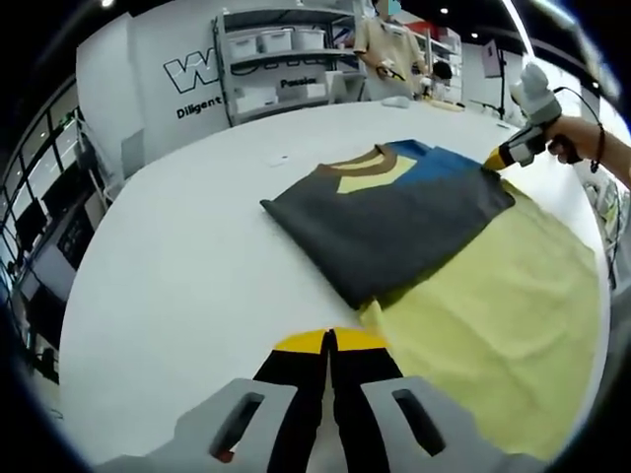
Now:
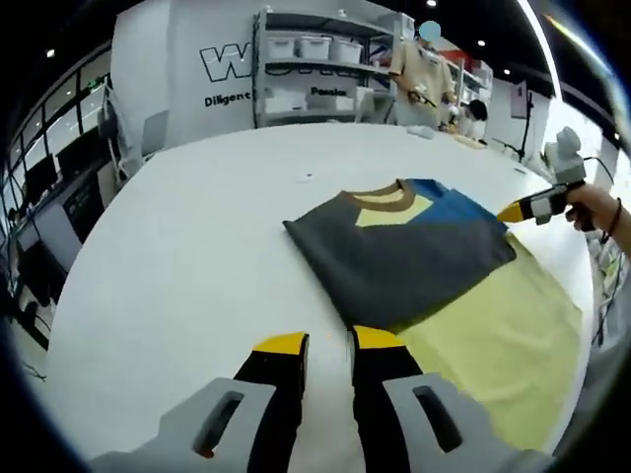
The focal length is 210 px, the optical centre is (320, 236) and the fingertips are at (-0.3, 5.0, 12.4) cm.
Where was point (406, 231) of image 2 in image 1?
[393, 190]
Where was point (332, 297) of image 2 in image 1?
[323, 268]
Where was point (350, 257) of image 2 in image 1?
[337, 226]
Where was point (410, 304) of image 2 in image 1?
[411, 263]
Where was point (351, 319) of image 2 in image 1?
[345, 289]
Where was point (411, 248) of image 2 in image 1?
[402, 207]
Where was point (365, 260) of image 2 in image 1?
[354, 226]
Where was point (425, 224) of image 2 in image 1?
[412, 181]
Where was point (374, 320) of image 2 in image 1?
[371, 285]
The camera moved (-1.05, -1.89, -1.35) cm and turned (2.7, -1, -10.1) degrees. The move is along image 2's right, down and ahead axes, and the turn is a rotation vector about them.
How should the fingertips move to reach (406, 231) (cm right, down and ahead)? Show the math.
Same point in image 1: (393, 190)
Lens distortion: too large to triangulate
Estimated depth ≈ 24.6 cm
Right of the camera ≈ 10.8 cm
Down from the camera ≈ -0.7 cm
From the fingertips = (right, down, depth) - fingertips = (10.8, -0.7, 24.6) - (-0.3, 5.0, 12.4) = (11.1, -5.7, 12.2) cm
Between the fingers? no
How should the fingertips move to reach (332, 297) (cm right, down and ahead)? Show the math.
Same point in image 1: (323, 268)
Lens distortion: too large to triangulate
Estimated depth ≈ 17.0 cm
Right of the camera ≈ 1.1 cm
Down from the camera ≈ 5.1 cm
From the fingertips = (right, down, depth) - fingertips = (1.1, 5.1, 17.0) - (-0.3, 5.0, 12.4) = (1.4, 0.1, 4.6) cm
Between the fingers? no
